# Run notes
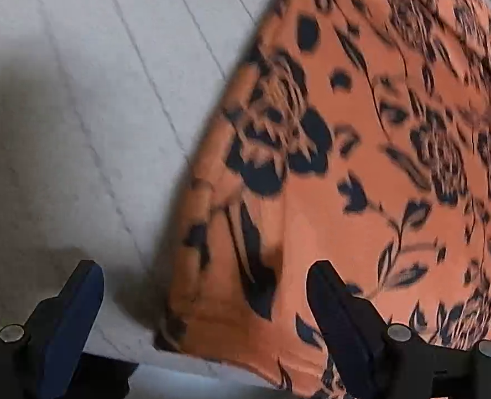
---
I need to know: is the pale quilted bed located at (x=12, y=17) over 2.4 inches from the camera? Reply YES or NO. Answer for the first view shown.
YES
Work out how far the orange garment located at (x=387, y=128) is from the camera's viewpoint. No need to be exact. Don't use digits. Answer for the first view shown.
seven inches
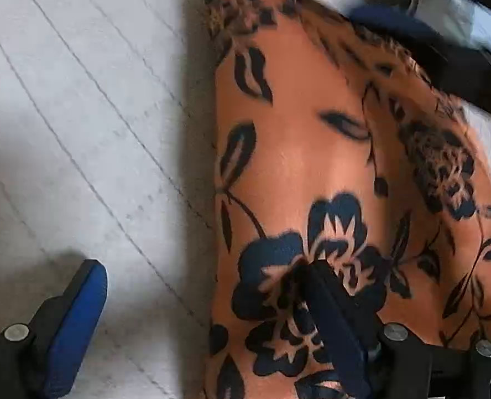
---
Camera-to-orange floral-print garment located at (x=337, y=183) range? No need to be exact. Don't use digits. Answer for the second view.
five inches
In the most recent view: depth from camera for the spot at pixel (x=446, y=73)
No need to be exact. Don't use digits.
seven inches
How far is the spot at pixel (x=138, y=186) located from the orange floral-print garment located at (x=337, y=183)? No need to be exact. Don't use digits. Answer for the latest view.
three inches
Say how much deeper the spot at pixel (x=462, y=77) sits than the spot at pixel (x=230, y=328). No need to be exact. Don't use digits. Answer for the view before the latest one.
five inches
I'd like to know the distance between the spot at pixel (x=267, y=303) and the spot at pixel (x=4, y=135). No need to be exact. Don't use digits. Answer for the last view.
five inches
